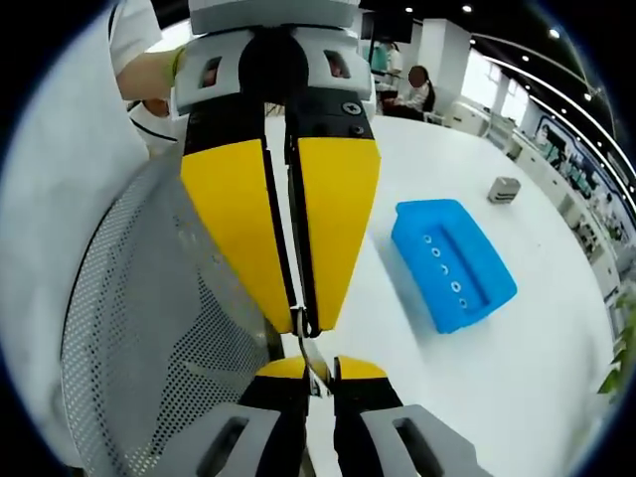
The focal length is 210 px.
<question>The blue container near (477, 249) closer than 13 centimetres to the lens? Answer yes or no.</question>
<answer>no</answer>
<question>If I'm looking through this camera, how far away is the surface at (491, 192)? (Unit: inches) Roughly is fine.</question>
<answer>14 inches</answer>
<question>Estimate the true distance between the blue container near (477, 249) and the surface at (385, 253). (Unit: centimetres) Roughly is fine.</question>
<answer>14 centimetres</answer>
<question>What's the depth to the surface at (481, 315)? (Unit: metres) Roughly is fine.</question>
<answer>0.16 metres</answer>
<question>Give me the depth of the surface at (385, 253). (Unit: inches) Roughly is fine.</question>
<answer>10 inches</answer>
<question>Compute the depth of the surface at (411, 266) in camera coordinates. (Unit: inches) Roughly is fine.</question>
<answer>9 inches</answer>
